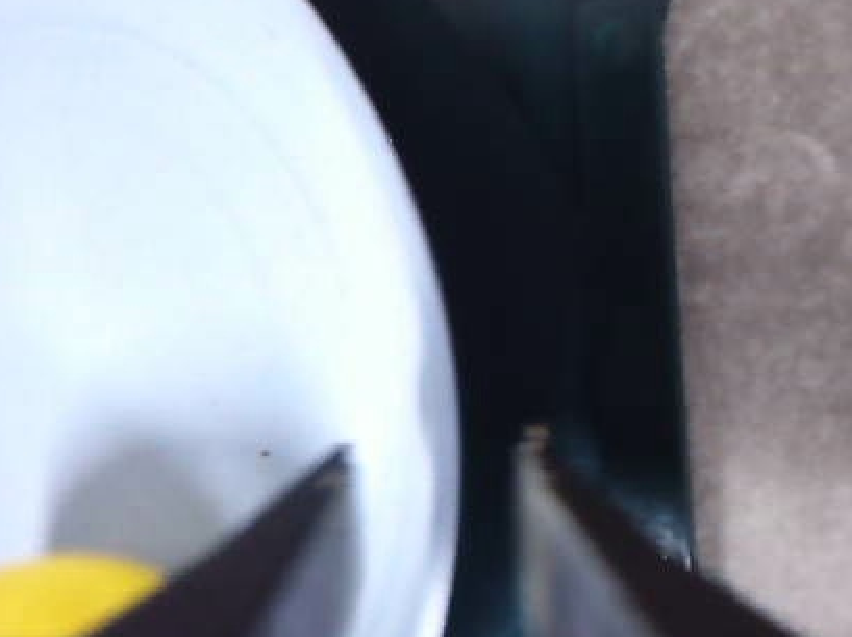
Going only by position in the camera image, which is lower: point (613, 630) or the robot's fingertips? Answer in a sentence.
In the camera image, point (613, 630) appears lower than the robot's fingertips.
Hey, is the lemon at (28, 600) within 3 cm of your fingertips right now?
Nope
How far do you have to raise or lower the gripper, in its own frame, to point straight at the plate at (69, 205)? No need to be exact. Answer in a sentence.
The gripper's vertical error to the plate at (69, 205), expressed in its own frame, is 2 cm up.
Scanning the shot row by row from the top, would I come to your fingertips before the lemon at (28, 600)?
Yep.
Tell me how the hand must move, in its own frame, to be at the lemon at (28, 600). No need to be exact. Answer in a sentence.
Move the gripper 7 cm left, 3 cm down and 2 cm forward.
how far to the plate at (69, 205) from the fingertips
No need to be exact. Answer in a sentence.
I estimate 10 cm.
